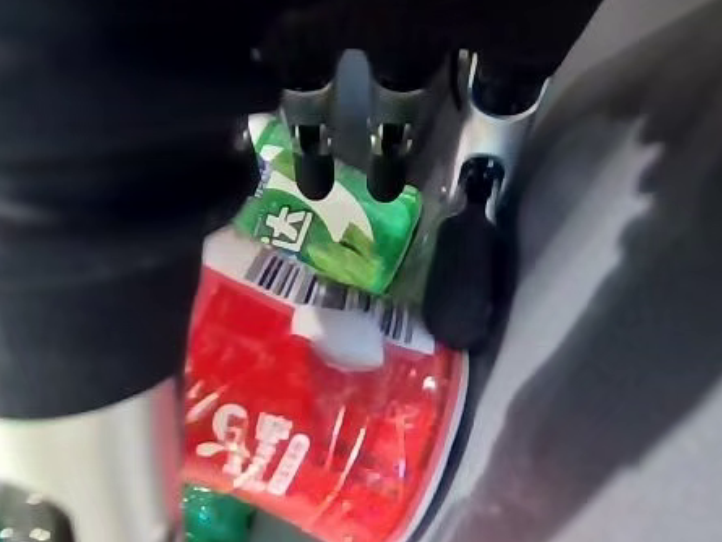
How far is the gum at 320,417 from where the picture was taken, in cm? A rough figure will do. Approximately 13 cm
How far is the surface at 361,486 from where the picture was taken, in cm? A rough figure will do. Approximately 13 cm
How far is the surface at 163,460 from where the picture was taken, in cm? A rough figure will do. Approximately 8 cm
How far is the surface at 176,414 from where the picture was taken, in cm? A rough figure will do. Approximately 8 cm
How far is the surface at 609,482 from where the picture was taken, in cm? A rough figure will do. Approximately 9 cm
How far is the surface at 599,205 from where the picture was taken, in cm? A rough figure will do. Approximately 12 cm
